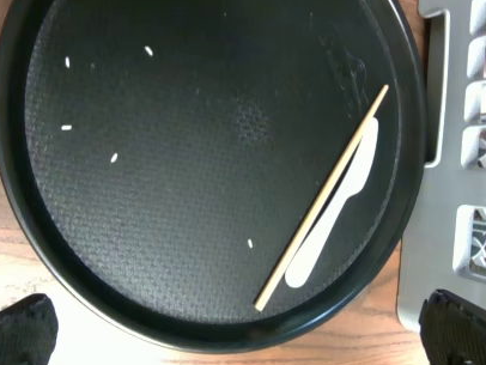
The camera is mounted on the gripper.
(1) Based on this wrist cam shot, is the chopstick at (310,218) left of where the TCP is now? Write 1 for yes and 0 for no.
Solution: 0
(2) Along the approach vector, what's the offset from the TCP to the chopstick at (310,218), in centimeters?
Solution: Around 21.9 centimeters forward.
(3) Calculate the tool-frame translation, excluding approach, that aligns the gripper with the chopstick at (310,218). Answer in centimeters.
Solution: It's 6.2 centimeters right and 11.2 centimeters down.
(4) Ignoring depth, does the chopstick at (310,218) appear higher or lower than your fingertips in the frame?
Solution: The chopstick at (310,218) is higher in the frame.
